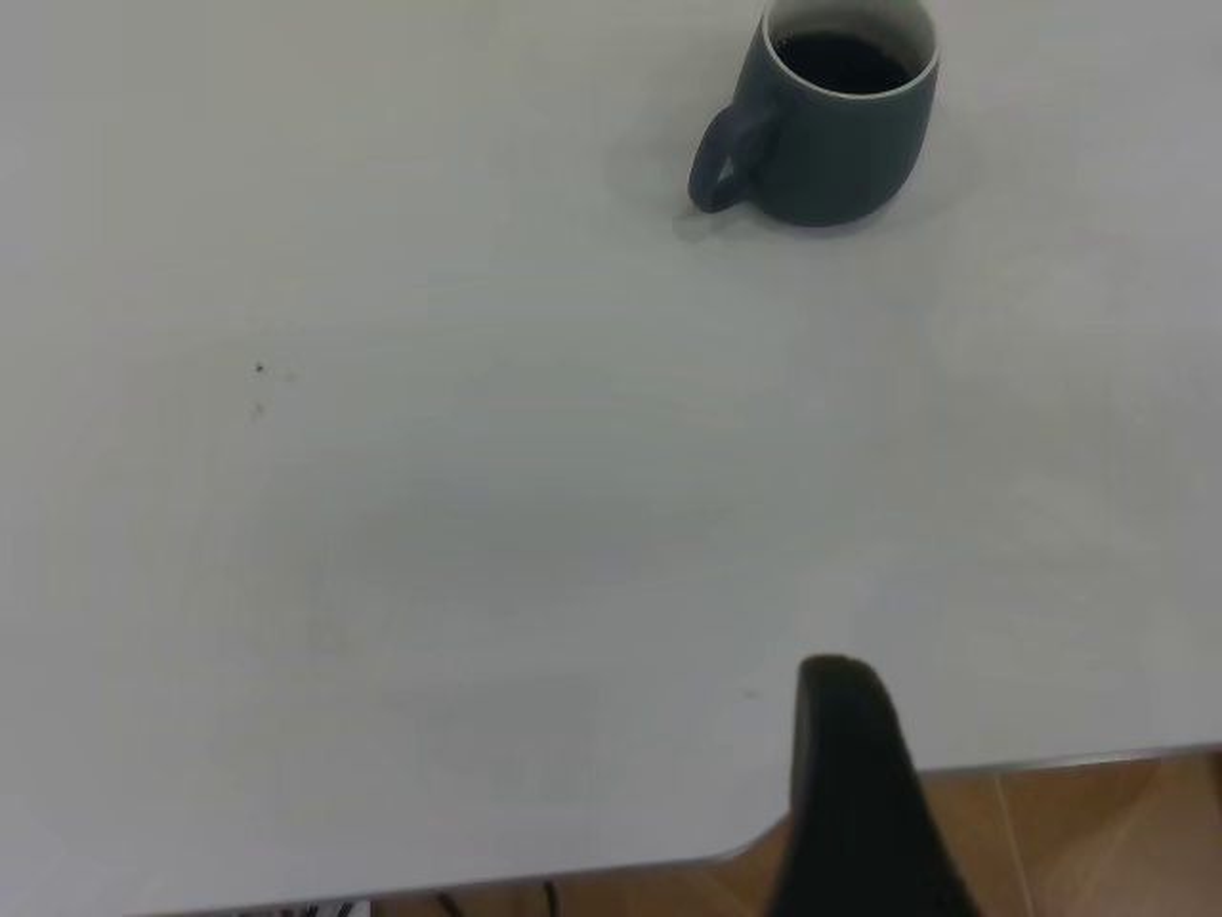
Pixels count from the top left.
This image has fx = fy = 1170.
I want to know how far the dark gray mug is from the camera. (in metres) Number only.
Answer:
0.537
